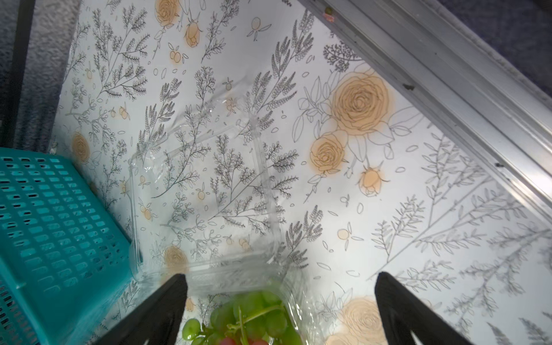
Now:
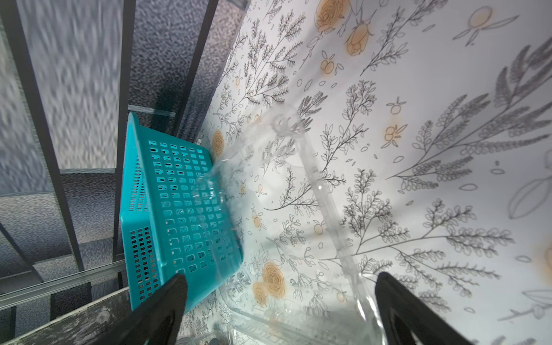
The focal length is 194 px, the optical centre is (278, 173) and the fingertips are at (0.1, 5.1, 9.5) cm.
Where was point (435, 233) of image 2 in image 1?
[267, 165]
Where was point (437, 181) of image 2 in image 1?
[260, 131]
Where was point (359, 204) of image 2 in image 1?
[223, 163]
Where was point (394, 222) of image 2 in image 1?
[246, 167]
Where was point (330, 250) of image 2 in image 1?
[213, 208]
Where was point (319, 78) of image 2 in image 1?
[171, 66]
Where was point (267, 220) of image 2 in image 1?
[157, 208]
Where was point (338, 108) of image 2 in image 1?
[191, 91]
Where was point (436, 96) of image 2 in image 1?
[247, 75]
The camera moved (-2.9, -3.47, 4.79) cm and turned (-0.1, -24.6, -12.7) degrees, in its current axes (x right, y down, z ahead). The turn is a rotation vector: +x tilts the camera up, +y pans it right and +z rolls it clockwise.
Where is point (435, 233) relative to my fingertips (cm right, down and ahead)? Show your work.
In image 1: (267, 165)
Lens distortion: small
With the camera's turn undone = (267, 165) rotated by (0.1, 24.6, 12.7) degrees = (355, 171)
Disparity in x = 355 - 435 = -80 px
Pixels from centre = 355 - 278 = 77 px
Depth = (focal length × move right - pixels from centre × move ahead) / disparity = (194 × (-2.9) - 77 × 4.79) / (-80) = (-562.6 - 368.83) / (-80) = -931.43 / (-80) = 11.6 cm
Right of the camera ≈ 9.4 cm
Down from the camera ≈ 3.3 cm
From the fingertips = (right, down, depth) - fingertips = (9.4, 3.3, 11.6) - (0.1, 5.1, 9.5) = (9.3, -1.8, 2.1) cm
Would closing now pinch that exact spot? no
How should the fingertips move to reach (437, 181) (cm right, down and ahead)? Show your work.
In image 1: (260, 131)
Lens distortion: small
With the camera's turn undone = (260, 131) rotated by (0.1, 24.6, 12.7) degrees = (356, 134)
Disparity in x = 356 - 437 = -81 px
Pixels from centre = 356 - 278 = 78 px
Depth = (focal length × move right - pixels from centre × move ahead) / disparity = (194 × (-2.9) - 78 × 4.79) / (-81) = (-562.6 - 373.62) / (-81) = -936.22 / (-81) = 11.6 cm
Right of the camera = (x - centre x) × depth / focal length = (437 - 278) × 11.6 / 194 = 9.5 cm
Down from the camera = (y - centre y) × depth / focal length = (181 - 173) × 11.6 / 194 = 0.5 cm
From the fingertips = (right, down, depth) - fingertips = (9.5, 0.5, 11.6) - (0.1, 5.1, 9.5) = (9.4, -4.6, 2.1) cm
Would closing now pinch that exact spot? no
